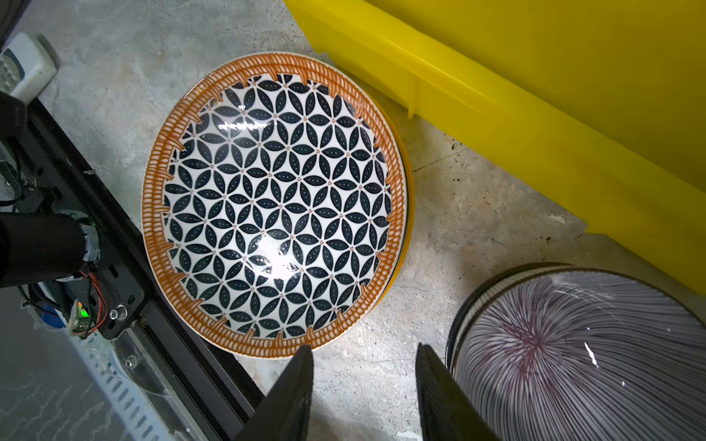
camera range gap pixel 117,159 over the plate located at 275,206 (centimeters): 6.0
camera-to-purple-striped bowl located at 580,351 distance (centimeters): 14.7
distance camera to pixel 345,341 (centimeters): 22.1
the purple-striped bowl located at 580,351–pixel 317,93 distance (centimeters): 23.2
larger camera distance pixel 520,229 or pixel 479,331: pixel 520,229
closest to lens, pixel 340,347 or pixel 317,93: pixel 317,93
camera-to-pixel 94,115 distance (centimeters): 27.7
